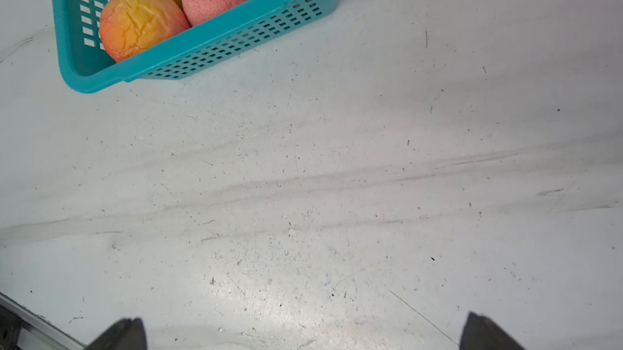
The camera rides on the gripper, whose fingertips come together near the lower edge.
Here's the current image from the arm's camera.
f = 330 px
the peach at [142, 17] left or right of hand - Left
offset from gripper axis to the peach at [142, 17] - Left 13.3 centimetres, up 5.6 centimetres
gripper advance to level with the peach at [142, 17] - 22.5 centimetres
